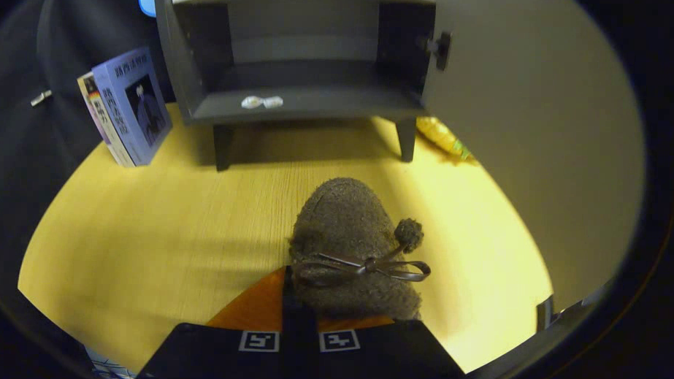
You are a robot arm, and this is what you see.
The distance between the lens and the yellow wooden table near (156, 241) is 241 millimeters.
In this image, the depth of the yellow packet near (445, 139) is roughly 388 millimeters.
Pixel (226, 134) sits 311 millimeters from the camera.
Between pixel (278, 102) and pixel (339, 78), the more distant from the lens is pixel (339, 78).
Measured from the camera, pixel (469, 320) is 206 millimeters away.
The 3D distance between the yellow packet near (445, 139) and pixel (453, 204) comes to 138 millimeters.
The depth of pixel (500, 163) is 187 millimeters.
Pixel (226, 134) lies at a distance from the yellow wooden table near (156, 241) of about 201 millimeters.
